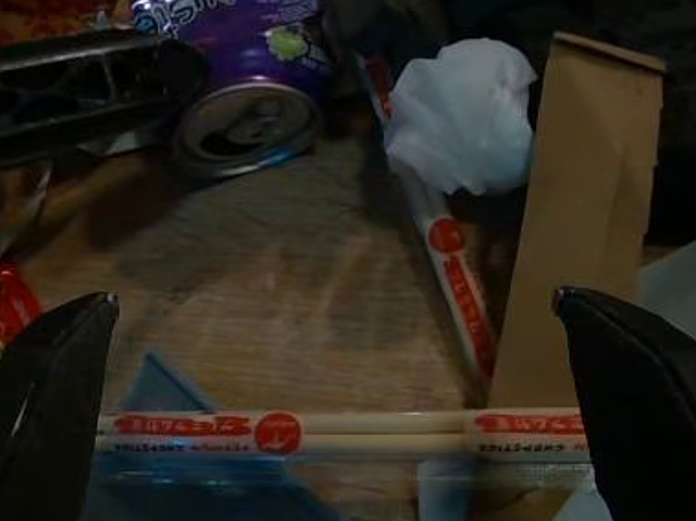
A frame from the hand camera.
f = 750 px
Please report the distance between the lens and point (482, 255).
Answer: Maybe 0.21 m.
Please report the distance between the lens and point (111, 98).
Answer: Maybe 0.18 m.
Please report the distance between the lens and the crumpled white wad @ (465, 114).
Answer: Maybe 0.19 m.
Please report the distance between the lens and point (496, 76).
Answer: Maybe 0.19 m.
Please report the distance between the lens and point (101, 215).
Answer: Maybe 0.25 m.
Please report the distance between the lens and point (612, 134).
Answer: Maybe 0.18 m.
